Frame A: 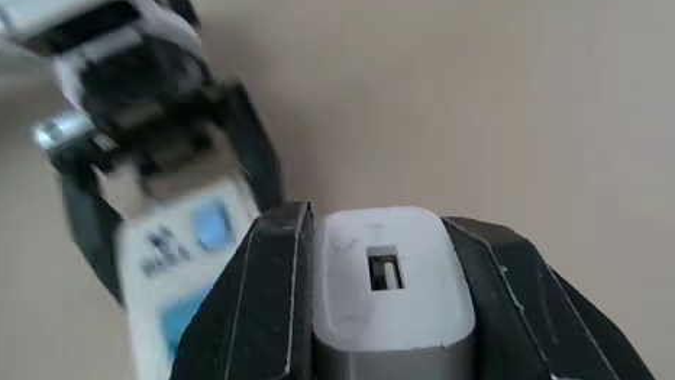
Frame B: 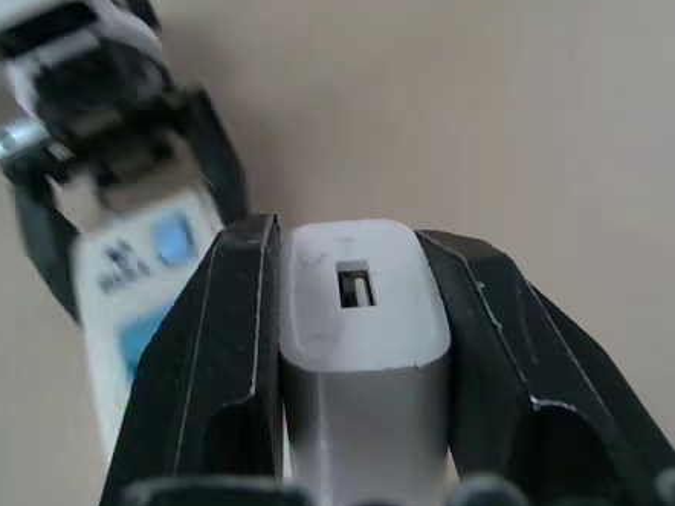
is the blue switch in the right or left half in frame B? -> Left.
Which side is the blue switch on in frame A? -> Left.
